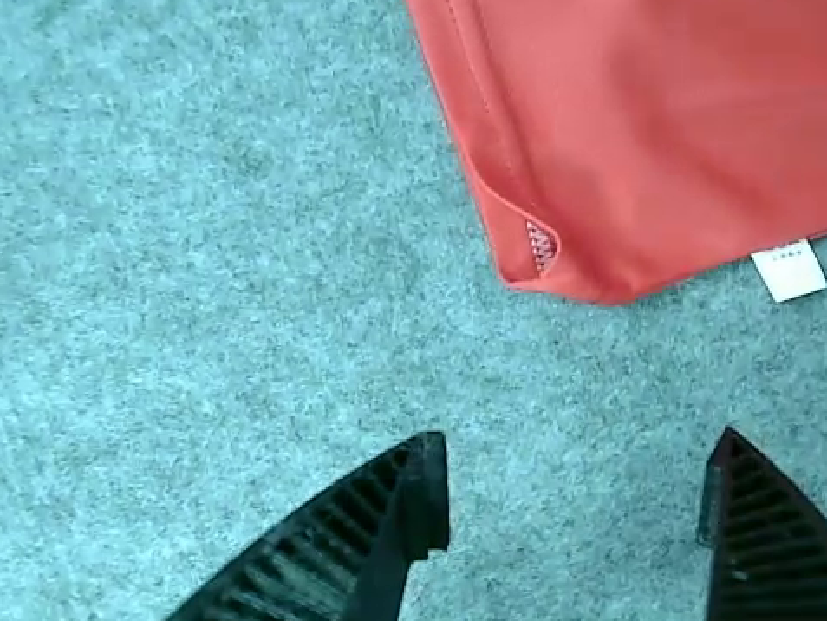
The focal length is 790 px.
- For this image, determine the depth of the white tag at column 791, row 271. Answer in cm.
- around 22.0 centimetres
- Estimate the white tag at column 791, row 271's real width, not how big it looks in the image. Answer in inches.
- around 0.6 inches
